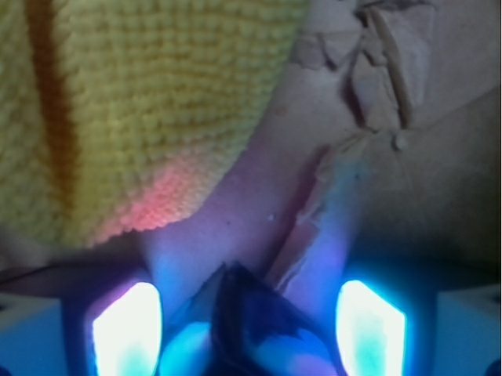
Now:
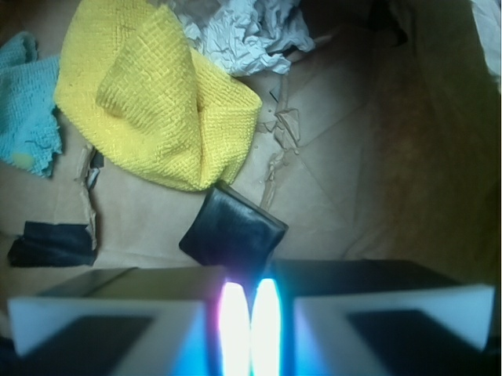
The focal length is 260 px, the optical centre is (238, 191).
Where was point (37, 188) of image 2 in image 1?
out of view
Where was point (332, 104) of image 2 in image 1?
out of view
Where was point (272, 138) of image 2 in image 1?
[335, 90]
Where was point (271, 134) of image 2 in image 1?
[335, 76]
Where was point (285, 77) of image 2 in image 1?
out of view
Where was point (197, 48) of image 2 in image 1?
out of view
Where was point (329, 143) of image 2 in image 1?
[489, 132]
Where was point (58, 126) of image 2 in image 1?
out of view
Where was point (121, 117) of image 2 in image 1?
out of view
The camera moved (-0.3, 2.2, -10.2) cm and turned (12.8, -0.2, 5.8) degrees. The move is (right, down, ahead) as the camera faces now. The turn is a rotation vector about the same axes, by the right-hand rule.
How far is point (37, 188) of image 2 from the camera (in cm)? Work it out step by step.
Match in image 1: out of view, so can't triangulate
Depth ≈ 14.6 cm
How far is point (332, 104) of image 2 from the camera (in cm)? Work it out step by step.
Match in image 1: out of view, so can't triangulate
Depth ≈ 14.8 cm
